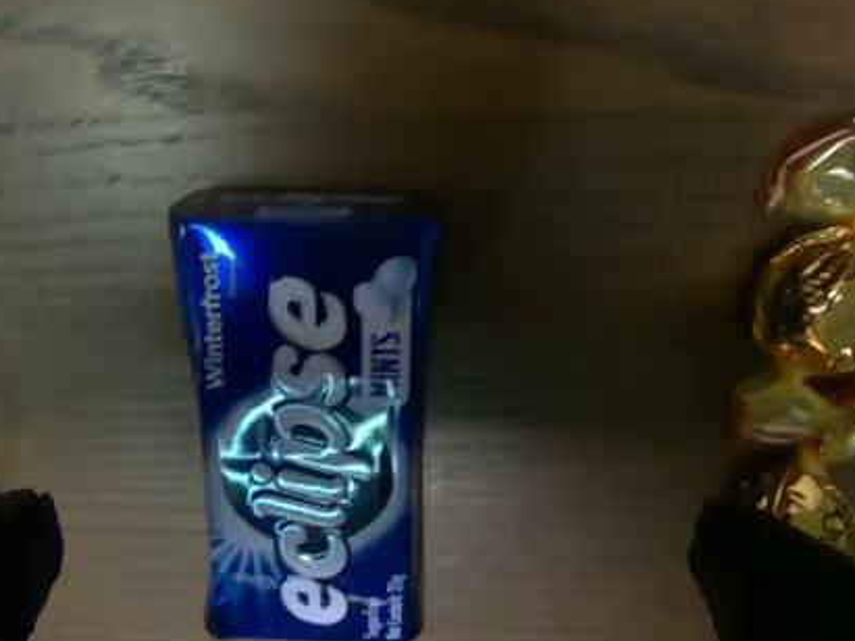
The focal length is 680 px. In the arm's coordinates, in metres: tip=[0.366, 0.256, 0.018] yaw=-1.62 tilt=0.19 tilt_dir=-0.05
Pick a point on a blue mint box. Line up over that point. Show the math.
Blue mint box: at (315, 417)
Going straight down, the gripper lands at: (385, 495)
Error right in the image ~ -0.010 m
Error up in the image ~ 0.013 m
Image right, in the arm's axes = (cos(yaw), sin(yaw)) = (cos(-1.62), sin(-1.62)) = (-0.049, -0.999)
Image up, in the arm's axes = (-sin(yaw), cos(yaw)) = (0.999, -0.049)
Move = error right * image right + error up * image up = -0.010 * (-0.049, -0.999) + 0.013 * (0.999, -0.049) = (0.013, 0.009) m
Target = tip + move = (0.366, 0.256) + (0.013, 0.009) = (0.379, 0.265) m
Length of the move = sqrt(0.013**2 + 0.009**2) = 0.016 m
Lined up to begin with (within 0.02 m)? 0.016 < 0.02, so yes
